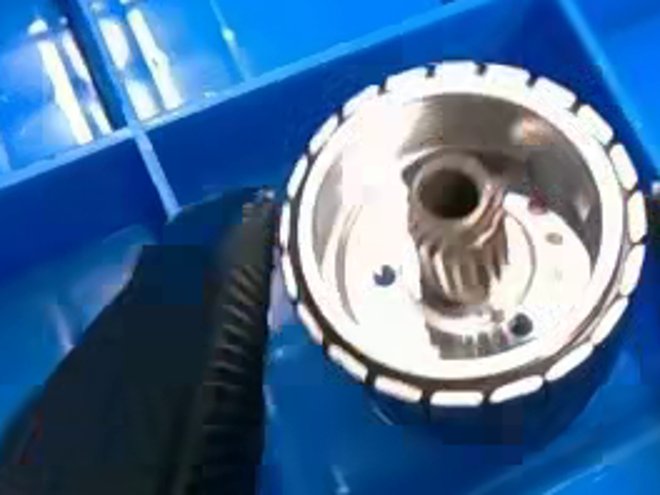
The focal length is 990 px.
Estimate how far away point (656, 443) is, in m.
0.104
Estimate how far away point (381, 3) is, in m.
0.171
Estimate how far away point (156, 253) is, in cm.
8.8
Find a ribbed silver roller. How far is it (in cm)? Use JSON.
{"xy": [466, 211], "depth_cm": 10.4}
